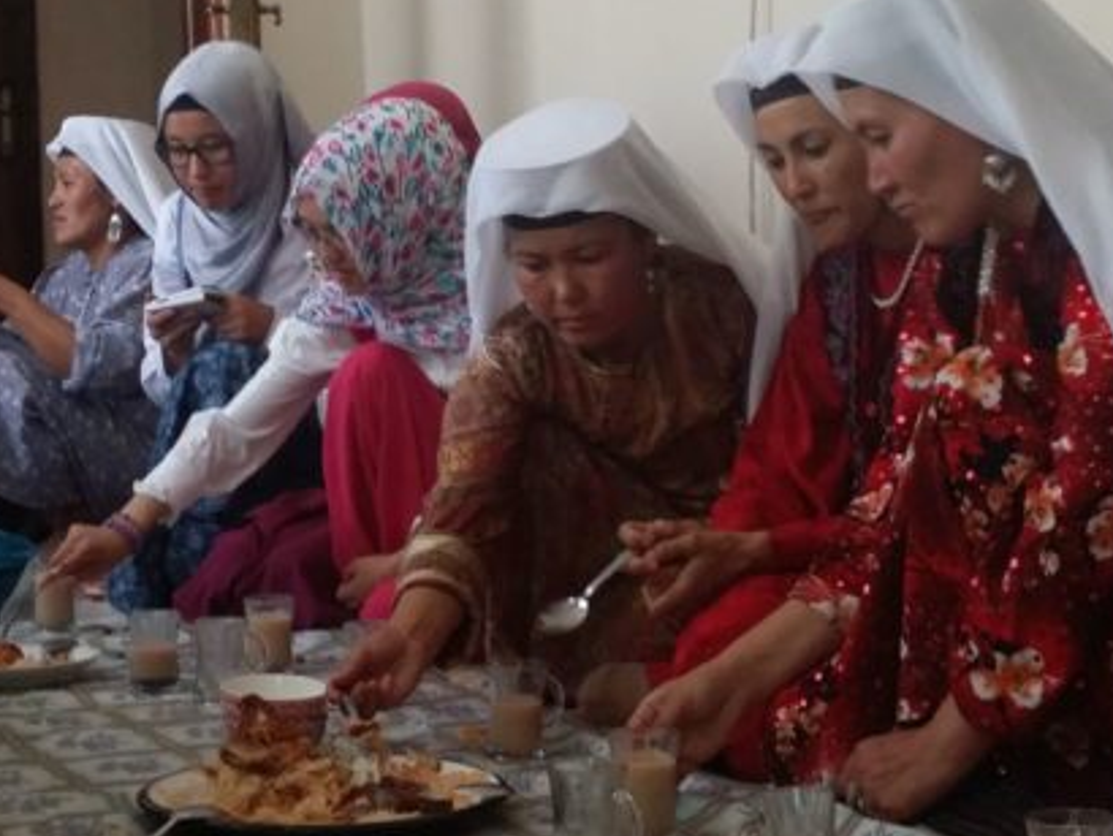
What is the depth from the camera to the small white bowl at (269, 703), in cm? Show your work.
Opposite edges: (221, 704), (330, 704)
Real size across the view: about 12.8 cm
Size in the image = 330 - 221 = 109 px
Focal length: about 2110 px
Depth = focal length * real size / size in the image = 2110 * 12.8 / 109 = 247.8 cm
